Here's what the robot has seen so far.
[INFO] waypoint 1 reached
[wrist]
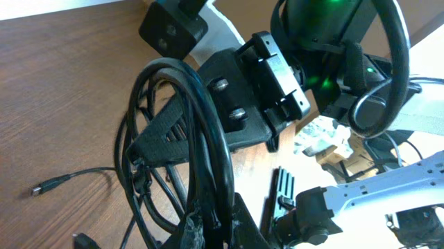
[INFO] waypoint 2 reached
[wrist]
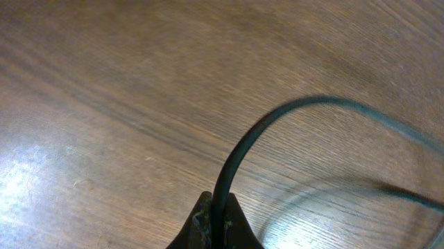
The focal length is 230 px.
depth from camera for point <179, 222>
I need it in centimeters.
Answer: 18.6 centimeters.
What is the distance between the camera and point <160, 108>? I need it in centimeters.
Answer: 17.1 centimeters.
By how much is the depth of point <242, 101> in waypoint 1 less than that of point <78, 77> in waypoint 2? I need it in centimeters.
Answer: 3.2 centimeters.
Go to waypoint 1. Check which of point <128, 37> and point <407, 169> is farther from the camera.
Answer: Point <128, 37>.
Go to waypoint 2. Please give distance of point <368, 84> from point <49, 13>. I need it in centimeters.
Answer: 24.5 centimeters.
